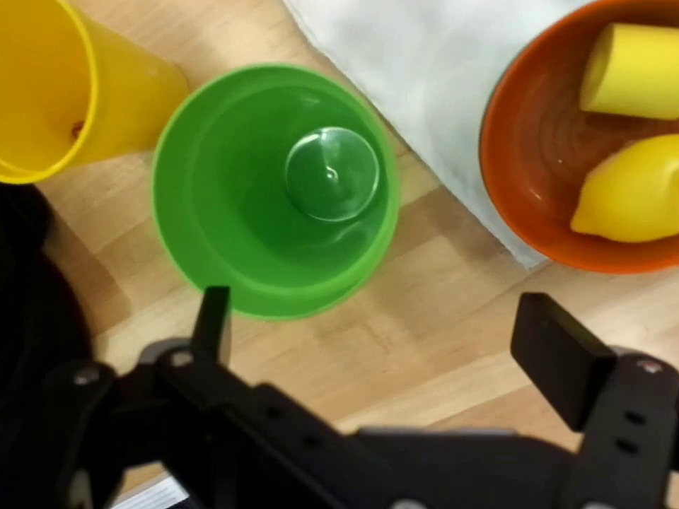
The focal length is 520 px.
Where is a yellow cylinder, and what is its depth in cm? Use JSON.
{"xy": [648, 71], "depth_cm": 21.1}
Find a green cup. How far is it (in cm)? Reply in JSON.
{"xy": [245, 205], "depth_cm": 25.3}
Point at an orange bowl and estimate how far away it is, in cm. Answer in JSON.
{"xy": [535, 176], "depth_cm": 26.6}
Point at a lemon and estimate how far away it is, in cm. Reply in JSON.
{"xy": [652, 191], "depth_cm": 21.7}
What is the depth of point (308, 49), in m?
0.306
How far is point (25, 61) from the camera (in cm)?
26.4
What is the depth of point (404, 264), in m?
0.319
